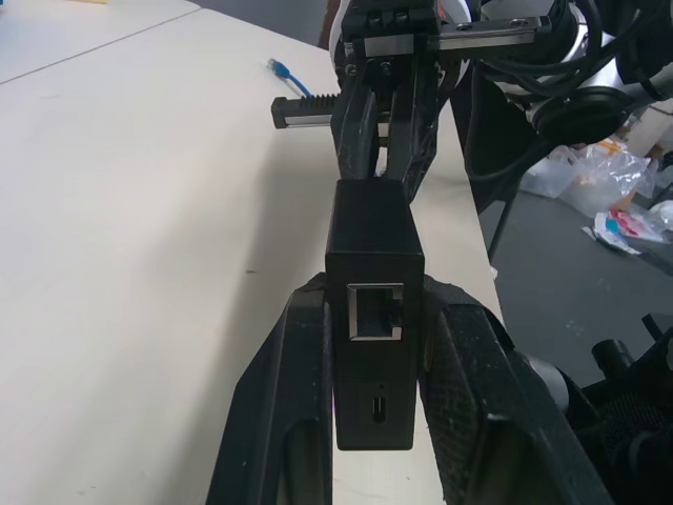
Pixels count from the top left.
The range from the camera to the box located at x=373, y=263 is 0.079 meters.
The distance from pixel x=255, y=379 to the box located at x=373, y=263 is 0.030 meters.
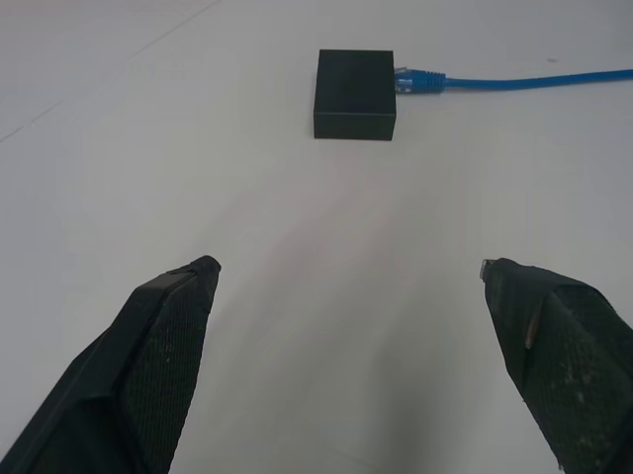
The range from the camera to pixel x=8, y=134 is 0.256 meters.
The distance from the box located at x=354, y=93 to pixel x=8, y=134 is 0.229 meters.
